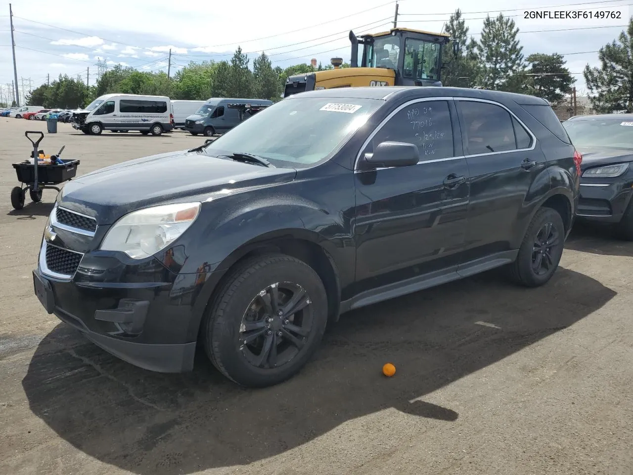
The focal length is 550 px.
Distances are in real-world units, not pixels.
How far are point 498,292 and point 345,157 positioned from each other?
2.45 metres

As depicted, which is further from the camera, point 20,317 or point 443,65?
point 443,65

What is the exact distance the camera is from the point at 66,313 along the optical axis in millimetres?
3098

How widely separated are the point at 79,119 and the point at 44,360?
33006mm

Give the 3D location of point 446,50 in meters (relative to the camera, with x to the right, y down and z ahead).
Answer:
(3.34, -4.79, 14.02)

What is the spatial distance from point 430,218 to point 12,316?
3270mm

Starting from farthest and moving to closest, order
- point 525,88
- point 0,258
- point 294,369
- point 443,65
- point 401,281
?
point 525,88
point 443,65
point 0,258
point 401,281
point 294,369

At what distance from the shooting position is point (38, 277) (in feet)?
10.7

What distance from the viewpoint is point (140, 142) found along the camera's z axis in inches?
1022

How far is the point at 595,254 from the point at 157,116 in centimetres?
3074

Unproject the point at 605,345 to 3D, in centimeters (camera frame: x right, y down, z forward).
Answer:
(215, 80, 407)

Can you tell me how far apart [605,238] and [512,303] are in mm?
3643

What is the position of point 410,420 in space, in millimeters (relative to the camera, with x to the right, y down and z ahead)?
(516, 1008, 3010)

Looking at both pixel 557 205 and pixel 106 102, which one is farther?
pixel 106 102

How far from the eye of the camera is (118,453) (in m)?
2.65

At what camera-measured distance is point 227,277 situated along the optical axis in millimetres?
3072

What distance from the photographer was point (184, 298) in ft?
9.48

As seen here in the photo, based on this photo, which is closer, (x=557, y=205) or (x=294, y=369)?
(x=294, y=369)

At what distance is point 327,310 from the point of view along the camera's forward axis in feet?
11.6

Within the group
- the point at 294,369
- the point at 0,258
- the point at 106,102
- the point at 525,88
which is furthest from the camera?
the point at 525,88

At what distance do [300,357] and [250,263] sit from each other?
2.36ft

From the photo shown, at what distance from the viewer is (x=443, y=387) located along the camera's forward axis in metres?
3.38

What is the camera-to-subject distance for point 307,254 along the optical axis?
3537 millimetres
